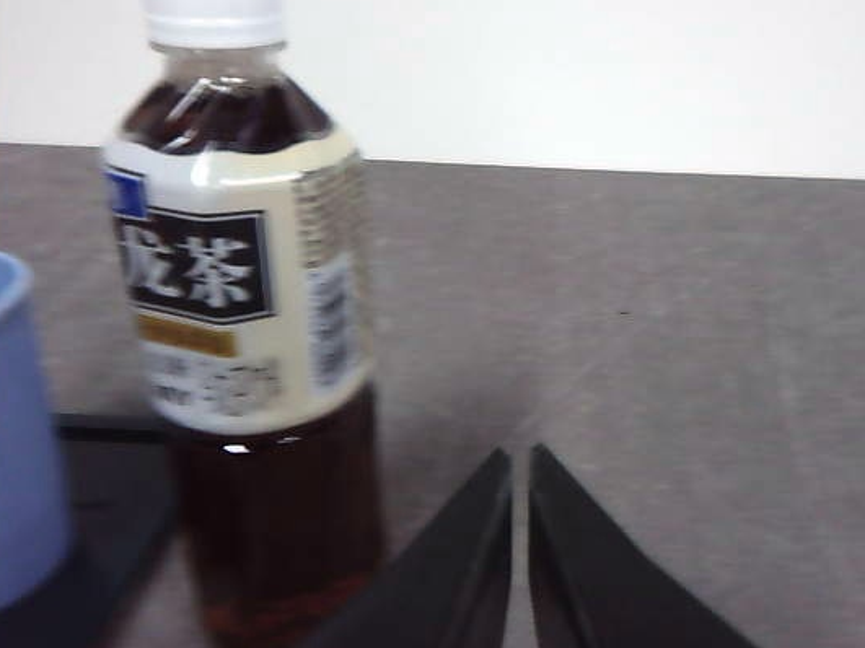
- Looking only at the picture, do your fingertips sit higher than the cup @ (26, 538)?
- Yes.
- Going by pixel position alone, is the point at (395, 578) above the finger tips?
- No.
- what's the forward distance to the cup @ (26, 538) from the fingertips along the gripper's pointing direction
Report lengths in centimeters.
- 9.8 centimeters or so.
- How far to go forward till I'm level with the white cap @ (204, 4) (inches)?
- Approximately 2.8 inches.
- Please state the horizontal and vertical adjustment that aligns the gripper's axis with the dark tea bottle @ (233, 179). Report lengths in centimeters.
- You'd move 6.4 centimeters left and 3.7 centimeters up.
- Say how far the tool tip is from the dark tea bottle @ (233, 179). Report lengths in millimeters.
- Something like 95 millimeters.
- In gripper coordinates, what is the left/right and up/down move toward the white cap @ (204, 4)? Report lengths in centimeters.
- Move the gripper 7.0 centimeters left and 7.3 centimeters up.
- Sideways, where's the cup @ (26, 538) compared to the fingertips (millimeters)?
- 166 millimeters left or so.
